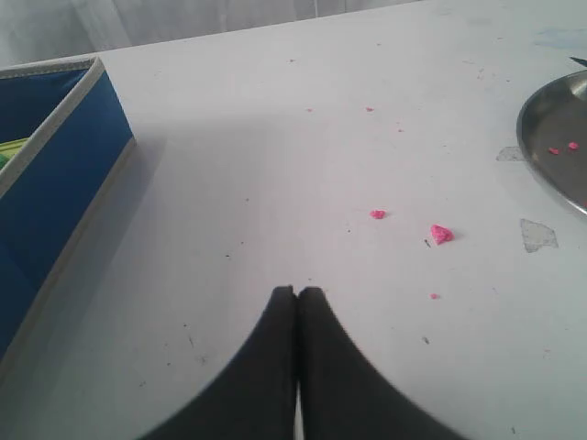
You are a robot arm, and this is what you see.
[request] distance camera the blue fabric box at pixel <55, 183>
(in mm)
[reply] ~331 millimeters
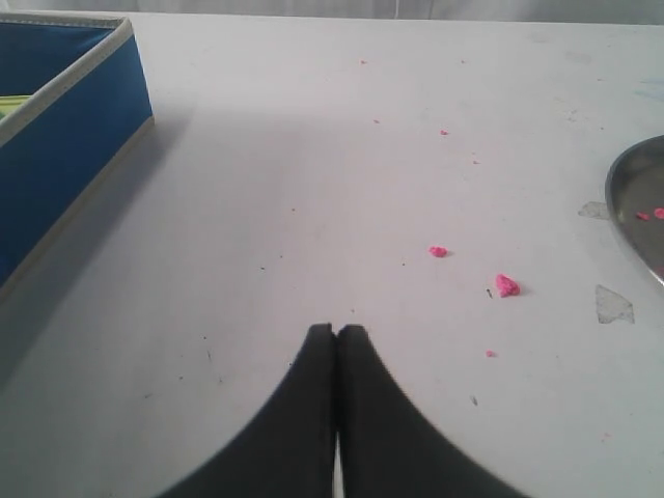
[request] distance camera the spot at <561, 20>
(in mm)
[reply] ~686 millimeters
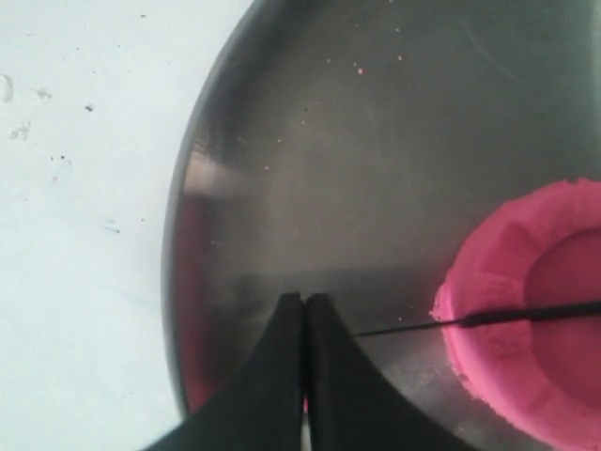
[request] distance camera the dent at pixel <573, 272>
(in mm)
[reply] ~111 millimeters
